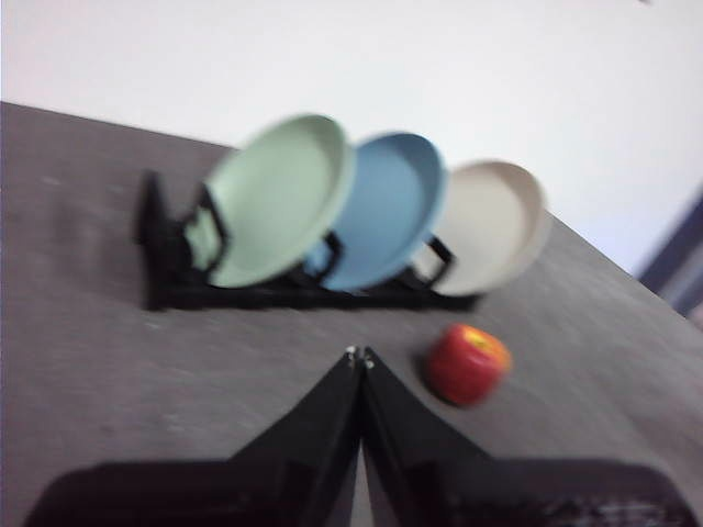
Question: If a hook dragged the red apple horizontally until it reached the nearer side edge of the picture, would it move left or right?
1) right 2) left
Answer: 1) right

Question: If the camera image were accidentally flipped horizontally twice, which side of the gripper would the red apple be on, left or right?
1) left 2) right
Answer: 2) right

